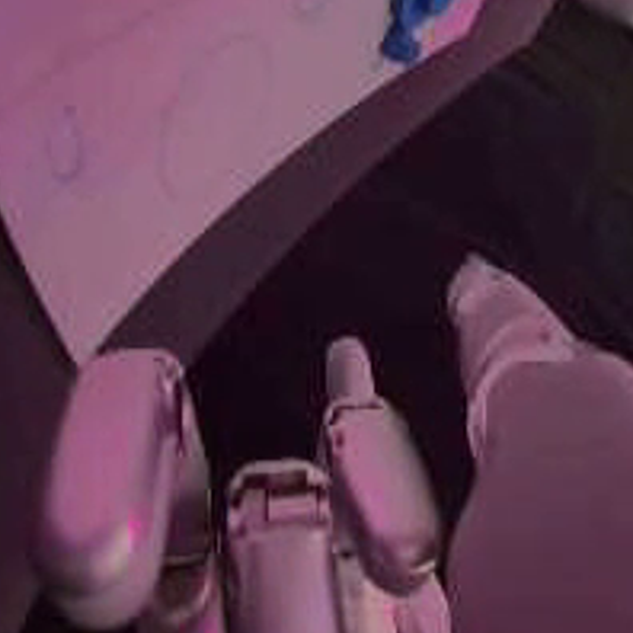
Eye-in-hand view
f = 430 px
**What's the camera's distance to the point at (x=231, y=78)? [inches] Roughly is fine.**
7in.

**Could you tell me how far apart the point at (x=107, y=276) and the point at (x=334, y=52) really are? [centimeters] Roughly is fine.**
15cm.

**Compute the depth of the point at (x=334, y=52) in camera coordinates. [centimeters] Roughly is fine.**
23cm.

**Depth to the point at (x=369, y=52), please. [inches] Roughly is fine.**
10in.

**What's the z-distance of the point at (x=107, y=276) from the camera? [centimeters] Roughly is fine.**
18cm.

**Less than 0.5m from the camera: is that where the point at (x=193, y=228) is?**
Yes.

